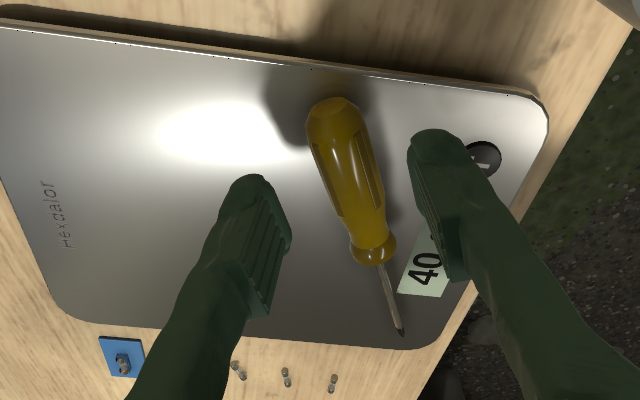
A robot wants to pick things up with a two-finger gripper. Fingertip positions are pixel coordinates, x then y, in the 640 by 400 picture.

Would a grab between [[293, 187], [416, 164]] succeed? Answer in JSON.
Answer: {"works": true}

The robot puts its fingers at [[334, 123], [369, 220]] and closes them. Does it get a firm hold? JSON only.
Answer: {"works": false, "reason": "too_narrow"}

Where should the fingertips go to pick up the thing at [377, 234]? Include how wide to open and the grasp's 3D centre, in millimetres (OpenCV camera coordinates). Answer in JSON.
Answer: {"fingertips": [[302, 190], [408, 164]], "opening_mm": 44, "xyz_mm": [14, -9, 165]}

